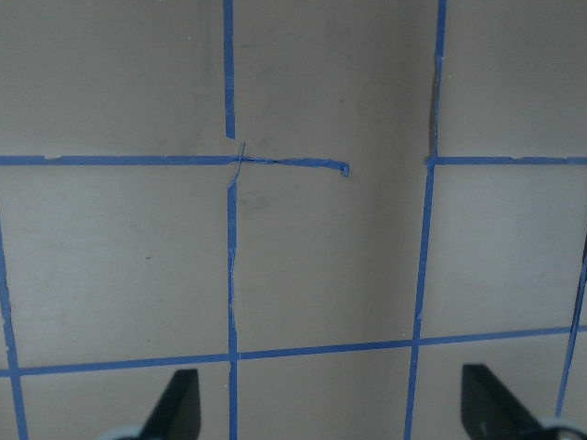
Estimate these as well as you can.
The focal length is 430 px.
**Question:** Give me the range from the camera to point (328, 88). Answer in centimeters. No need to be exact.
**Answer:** 48 cm

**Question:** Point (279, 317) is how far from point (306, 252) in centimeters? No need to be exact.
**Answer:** 9 cm

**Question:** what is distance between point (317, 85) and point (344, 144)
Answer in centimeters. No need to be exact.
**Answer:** 7 cm

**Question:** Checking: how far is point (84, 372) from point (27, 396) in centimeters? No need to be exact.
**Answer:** 7 cm

